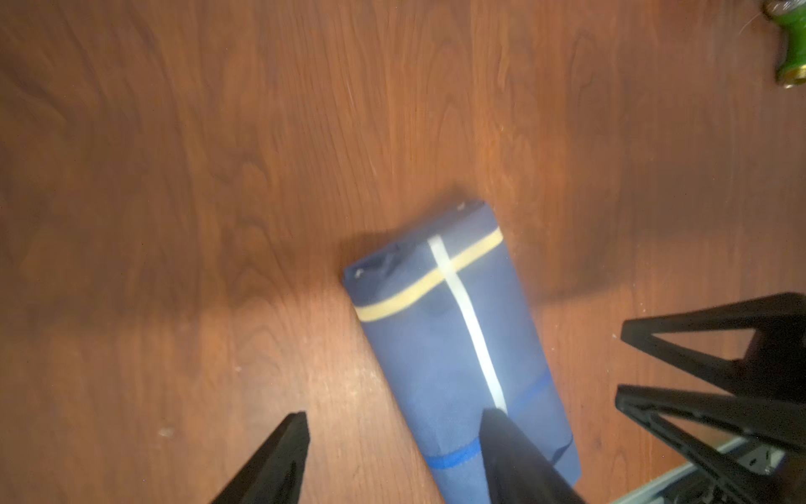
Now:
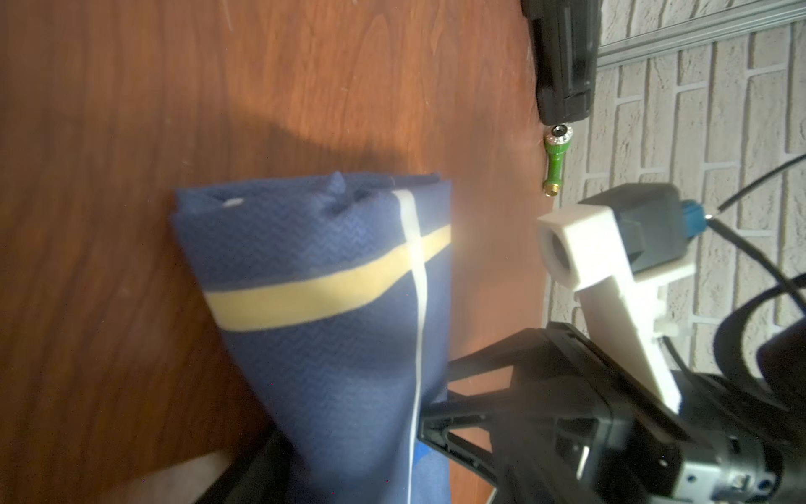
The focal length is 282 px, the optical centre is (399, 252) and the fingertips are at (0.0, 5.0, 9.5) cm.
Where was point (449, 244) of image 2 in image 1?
[498, 245]
